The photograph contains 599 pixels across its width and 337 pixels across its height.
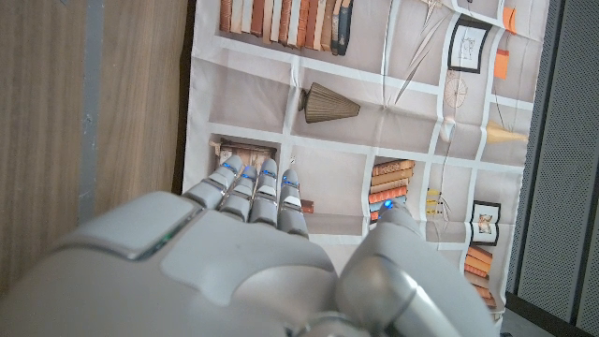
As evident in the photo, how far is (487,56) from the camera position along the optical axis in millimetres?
507

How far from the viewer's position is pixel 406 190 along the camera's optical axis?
0.501 metres

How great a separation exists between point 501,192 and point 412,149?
0.295 meters

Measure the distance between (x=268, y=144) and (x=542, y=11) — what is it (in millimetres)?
756

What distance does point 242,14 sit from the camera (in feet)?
1.255

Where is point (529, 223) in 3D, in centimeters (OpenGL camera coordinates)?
(118.2, -23.3, -104.9)

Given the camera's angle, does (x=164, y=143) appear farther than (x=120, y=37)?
Yes

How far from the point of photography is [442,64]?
482mm

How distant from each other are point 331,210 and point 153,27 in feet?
1.339

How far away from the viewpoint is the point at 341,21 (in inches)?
16.65

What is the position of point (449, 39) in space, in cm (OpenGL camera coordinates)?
(35.7, 28.5, -47.9)

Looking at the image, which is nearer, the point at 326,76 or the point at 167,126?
the point at 167,126

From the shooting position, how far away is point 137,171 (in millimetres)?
262

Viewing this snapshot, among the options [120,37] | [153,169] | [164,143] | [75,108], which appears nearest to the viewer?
[75,108]

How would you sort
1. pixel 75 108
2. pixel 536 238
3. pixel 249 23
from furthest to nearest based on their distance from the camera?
pixel 536 238
pixel 249 23
pixel 75 108

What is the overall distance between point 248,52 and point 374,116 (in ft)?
0.948

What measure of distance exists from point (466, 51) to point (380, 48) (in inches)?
9.02

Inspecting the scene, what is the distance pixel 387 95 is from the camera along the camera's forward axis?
0.458 metres

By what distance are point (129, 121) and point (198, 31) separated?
0.715ft

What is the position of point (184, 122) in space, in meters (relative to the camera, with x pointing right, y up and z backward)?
(-0.206, 0.088, -0.385)

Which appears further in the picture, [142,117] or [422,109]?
[422,109]

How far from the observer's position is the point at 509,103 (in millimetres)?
531

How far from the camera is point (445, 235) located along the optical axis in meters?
0.519
